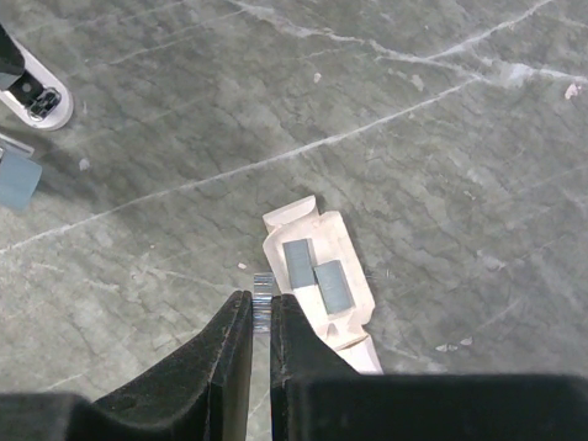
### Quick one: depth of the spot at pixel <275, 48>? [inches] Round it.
~11 in

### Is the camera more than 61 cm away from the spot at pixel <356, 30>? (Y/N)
N

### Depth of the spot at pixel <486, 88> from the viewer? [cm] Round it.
~30 cm

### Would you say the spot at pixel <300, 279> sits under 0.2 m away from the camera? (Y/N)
N

